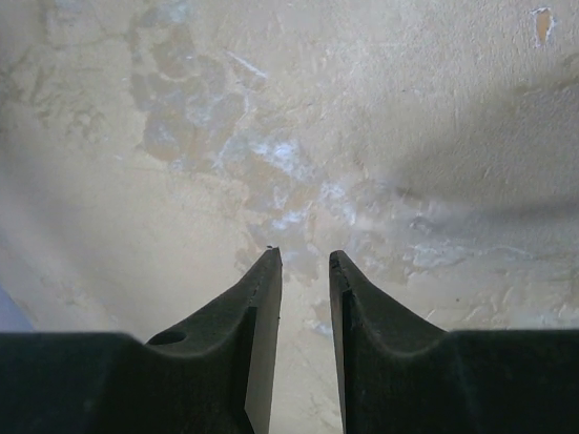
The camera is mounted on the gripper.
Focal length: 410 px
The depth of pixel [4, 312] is 0.59 meters.
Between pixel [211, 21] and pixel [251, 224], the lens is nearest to pixel [211, 21].
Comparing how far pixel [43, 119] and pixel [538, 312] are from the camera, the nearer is pixel [538, 312].
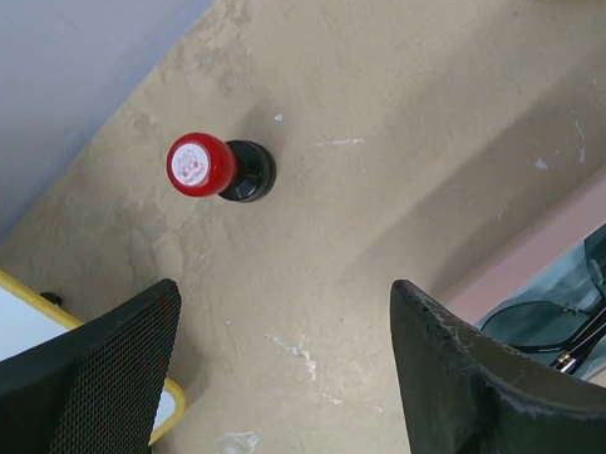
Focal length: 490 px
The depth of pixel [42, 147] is 0.36 meters.
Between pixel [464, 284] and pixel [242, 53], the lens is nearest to pixel [464, 284].
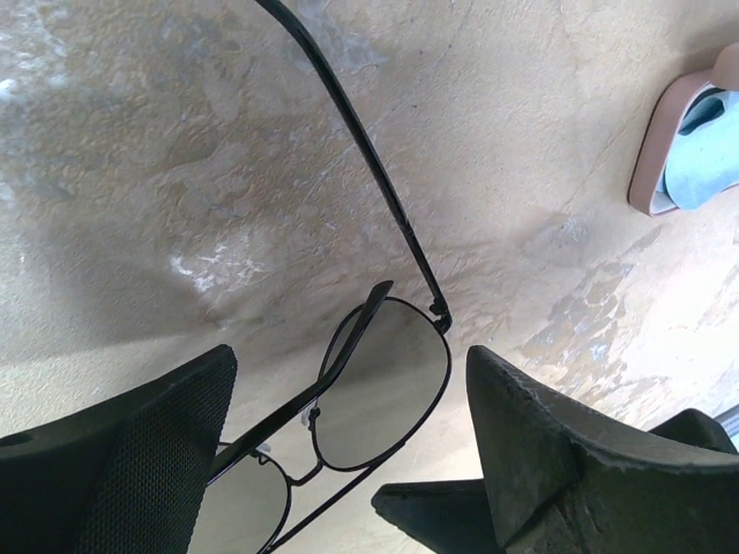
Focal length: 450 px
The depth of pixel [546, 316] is 0.26 meters.
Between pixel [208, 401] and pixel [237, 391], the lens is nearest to pixel [208, 401].
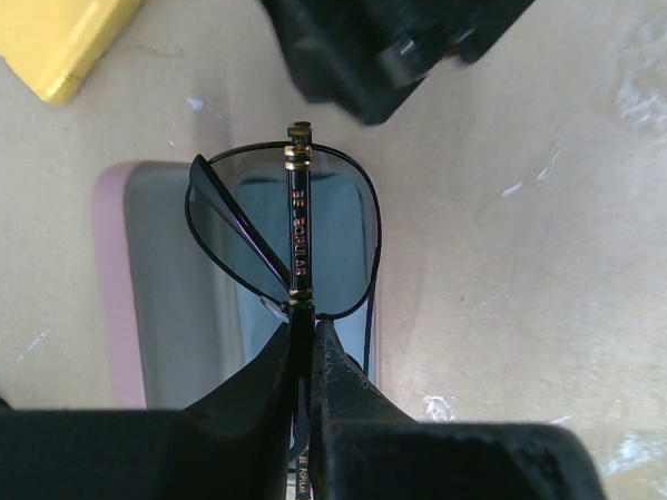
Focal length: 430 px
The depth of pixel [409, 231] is 0.20 meters.
